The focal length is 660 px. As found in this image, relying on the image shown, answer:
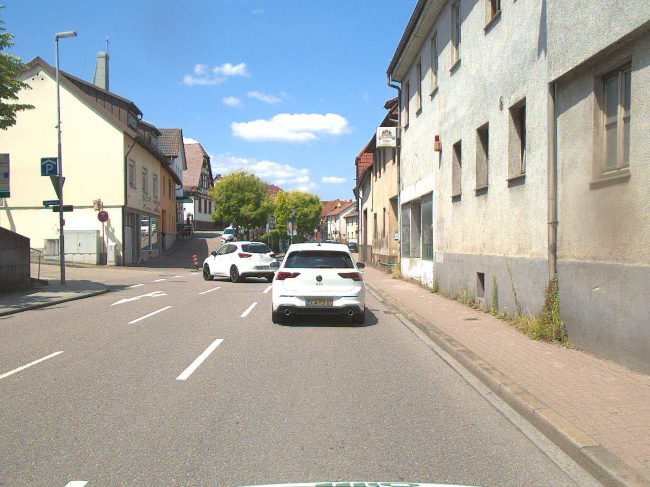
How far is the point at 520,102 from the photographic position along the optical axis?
10.9 metres

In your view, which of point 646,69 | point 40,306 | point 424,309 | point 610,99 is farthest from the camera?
point 40,306

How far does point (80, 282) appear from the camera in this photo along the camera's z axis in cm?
2353

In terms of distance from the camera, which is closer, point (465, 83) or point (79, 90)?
point (465, 83)

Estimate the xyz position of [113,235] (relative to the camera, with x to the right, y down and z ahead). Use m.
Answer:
(-11.56, -0.42, 35.89)

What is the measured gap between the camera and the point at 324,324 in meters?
11.9

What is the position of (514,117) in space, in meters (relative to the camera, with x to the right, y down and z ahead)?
(3.26, -2.06, 11.26)

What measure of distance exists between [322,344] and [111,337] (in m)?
3.25

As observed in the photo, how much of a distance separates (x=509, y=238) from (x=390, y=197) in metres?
16.1

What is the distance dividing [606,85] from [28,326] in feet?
33.9

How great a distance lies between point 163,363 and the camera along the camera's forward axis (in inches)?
315

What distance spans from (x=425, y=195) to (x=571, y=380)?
42.6 ft

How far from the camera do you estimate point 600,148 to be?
773cm

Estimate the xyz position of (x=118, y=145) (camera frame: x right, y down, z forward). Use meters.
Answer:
(-11.23, -5.08, 35.87)

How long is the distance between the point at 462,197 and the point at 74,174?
89.0ft

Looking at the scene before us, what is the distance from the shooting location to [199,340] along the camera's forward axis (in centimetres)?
990

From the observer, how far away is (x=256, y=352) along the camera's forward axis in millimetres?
8867

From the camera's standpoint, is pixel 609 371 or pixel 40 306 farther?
pixel 40 306

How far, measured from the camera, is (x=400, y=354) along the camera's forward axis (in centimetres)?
889

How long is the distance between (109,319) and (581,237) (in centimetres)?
872

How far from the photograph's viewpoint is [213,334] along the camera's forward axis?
1054 cm

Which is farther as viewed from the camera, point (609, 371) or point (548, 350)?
point (548, 350)

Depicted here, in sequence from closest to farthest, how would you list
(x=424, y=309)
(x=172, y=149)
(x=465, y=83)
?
(x=424, y=309) → (x=465, y=83) → (x=172, y=149)
